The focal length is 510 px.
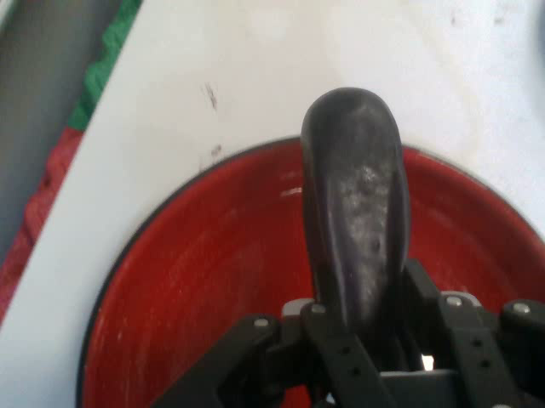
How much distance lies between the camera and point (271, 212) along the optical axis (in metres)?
0.283

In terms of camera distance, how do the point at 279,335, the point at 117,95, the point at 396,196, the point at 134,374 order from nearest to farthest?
the point at 279,335 < the point at 396,196 < the point at 134,374 < the point at 117,95

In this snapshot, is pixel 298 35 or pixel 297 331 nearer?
pixel 297 331

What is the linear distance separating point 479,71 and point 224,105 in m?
0.157

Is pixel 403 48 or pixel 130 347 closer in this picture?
pixel 130 347

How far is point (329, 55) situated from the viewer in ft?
1.036

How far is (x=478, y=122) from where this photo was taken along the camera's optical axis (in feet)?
1.012

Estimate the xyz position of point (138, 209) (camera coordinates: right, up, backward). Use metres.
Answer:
(-0.074, -0.003, -0.283)

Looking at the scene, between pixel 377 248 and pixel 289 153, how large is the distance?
128 mm

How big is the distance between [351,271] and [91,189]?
7.02 inches

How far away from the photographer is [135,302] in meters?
0.261

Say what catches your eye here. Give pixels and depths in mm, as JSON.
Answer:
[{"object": "eggplant", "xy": [356, 212], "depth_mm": 164}, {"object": "red plate", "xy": [195, 297], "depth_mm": 271}, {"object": "white table", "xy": [255, 77], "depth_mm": 309}]

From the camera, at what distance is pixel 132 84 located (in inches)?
11.93

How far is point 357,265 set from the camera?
0.527 ft

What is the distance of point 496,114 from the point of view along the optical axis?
0.310 m

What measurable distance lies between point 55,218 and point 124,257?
0.054m

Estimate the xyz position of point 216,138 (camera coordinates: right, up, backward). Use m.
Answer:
(-0.032, 0.038, -0.297)

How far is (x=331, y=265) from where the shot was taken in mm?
160
